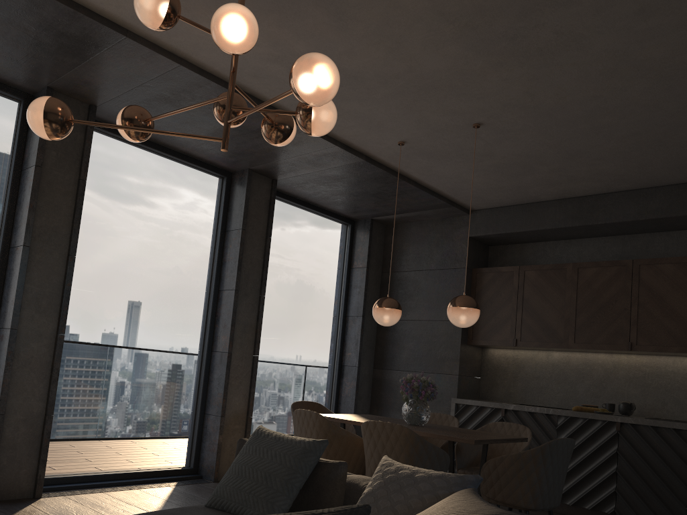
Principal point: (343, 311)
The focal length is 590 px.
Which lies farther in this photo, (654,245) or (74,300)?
(654,245)

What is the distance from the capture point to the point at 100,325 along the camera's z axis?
4.97 m

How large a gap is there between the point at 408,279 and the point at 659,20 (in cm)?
429

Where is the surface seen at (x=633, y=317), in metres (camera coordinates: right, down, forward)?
(2.69, 0.05, 5.50)

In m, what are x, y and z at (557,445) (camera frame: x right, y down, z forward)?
(1.29, 0.81, 3.57)

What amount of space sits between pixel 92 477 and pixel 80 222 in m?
2.08

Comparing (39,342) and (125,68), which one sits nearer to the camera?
(125,68)

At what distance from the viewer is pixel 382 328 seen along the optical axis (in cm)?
726

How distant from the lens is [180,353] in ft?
18.2

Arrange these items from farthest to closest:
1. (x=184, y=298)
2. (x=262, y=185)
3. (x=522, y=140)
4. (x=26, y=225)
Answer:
(x=262, y=185) → (x=184, y=298) → (x=522, y=140) → (x=26, y=225)

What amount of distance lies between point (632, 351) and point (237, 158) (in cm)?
410

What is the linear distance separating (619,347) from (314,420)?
3216 millimetres

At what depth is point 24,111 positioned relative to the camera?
14.7 feet

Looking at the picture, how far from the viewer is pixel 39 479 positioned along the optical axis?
14.2ft

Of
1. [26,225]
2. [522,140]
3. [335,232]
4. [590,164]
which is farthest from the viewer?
[335,232]

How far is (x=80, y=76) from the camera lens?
4.17 metres

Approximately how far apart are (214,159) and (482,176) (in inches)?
99.9

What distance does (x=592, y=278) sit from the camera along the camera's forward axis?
5.80 meters

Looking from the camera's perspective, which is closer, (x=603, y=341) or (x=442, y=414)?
(x=442, y=414)

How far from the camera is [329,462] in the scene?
2.83 metres

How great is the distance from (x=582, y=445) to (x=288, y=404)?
119 inches

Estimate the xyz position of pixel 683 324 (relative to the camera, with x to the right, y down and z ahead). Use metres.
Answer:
(3.00, 0.11, 5.23)

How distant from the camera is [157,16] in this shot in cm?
244
